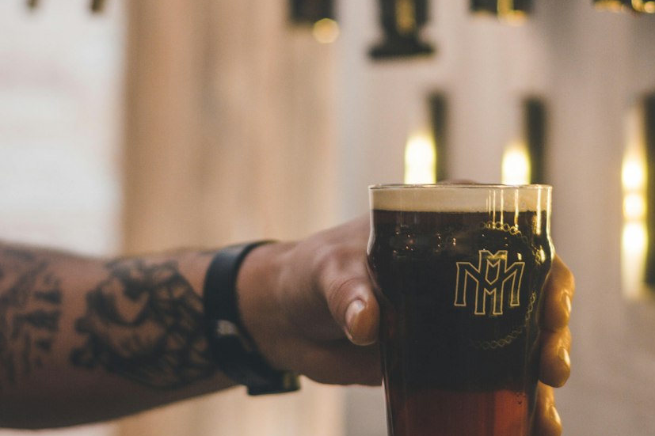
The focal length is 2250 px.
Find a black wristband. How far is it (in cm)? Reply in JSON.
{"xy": [233, 330], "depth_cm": 114.0}
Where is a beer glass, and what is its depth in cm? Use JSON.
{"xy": [461, 324], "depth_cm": 89.7}
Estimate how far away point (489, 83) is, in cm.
142.0
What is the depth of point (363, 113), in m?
1.641
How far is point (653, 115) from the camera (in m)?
1.207
